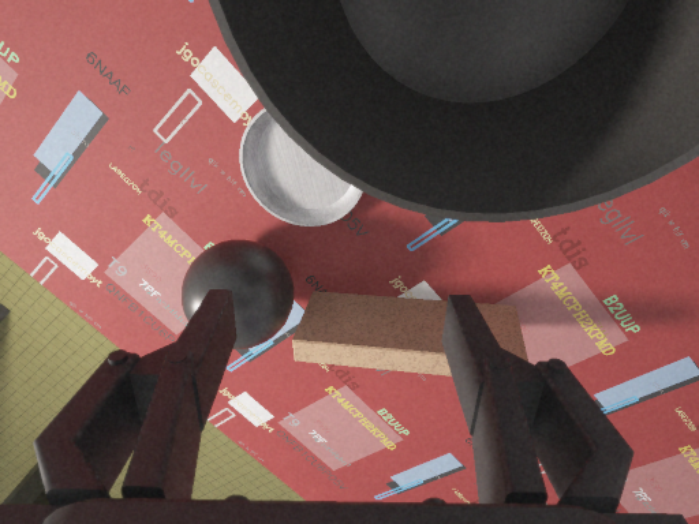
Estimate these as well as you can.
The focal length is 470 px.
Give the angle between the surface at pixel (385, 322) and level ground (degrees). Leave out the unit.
90
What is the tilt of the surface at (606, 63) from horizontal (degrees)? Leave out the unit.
76
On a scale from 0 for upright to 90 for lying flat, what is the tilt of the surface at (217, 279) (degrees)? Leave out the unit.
42
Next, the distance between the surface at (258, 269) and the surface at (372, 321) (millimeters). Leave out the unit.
64
